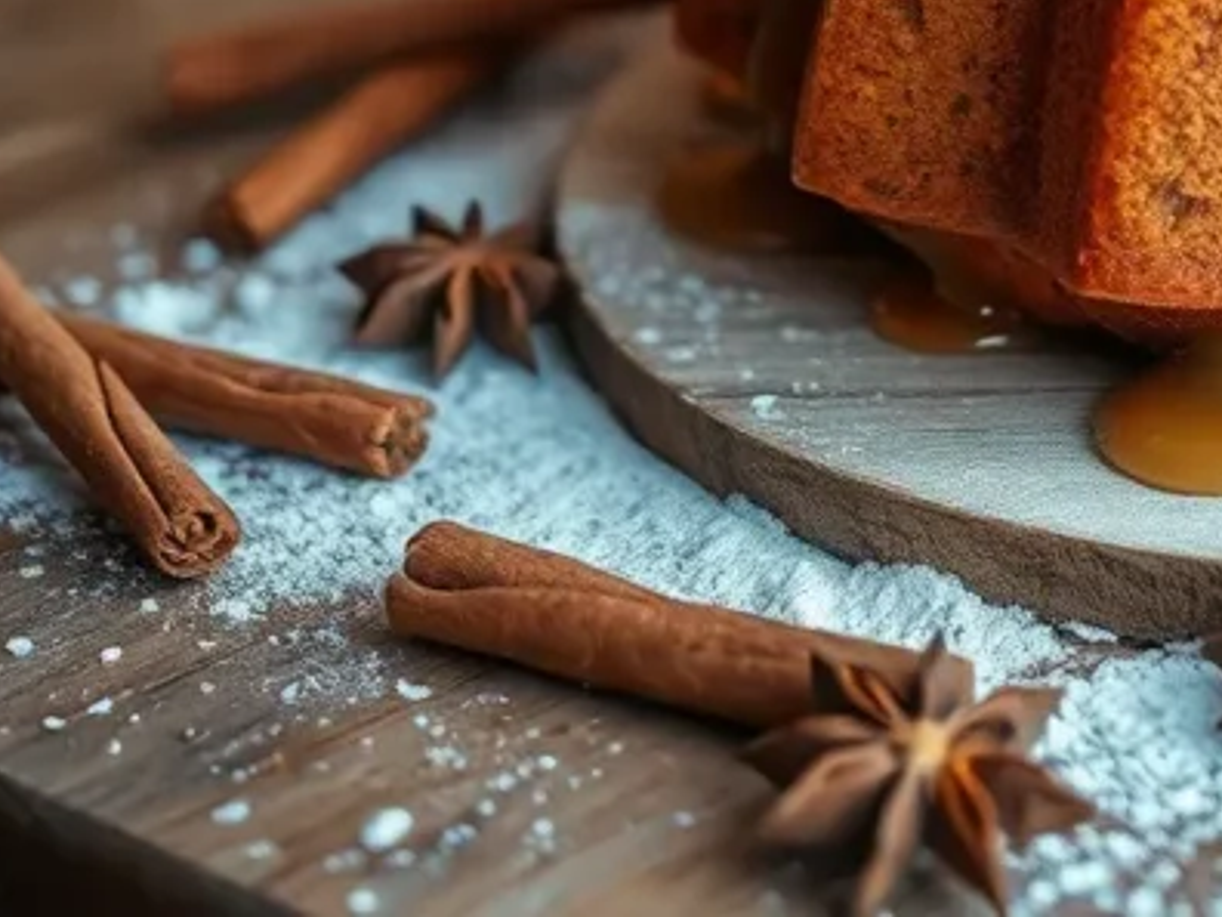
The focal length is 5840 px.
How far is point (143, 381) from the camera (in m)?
0.847
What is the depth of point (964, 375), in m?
0.846
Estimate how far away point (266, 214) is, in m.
0.907
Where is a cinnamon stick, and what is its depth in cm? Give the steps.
Location: (609, 631)
Edges: (396, 578), (908, 680)
Span in the image = sqrt((908 - 396)^2 + (680 - 578)^2) = 522 px
Physical span: about 7.0 cm
Depth = focal length * physical span / span in the image = 5840 * 7.0 / 522 = 78.3 cm
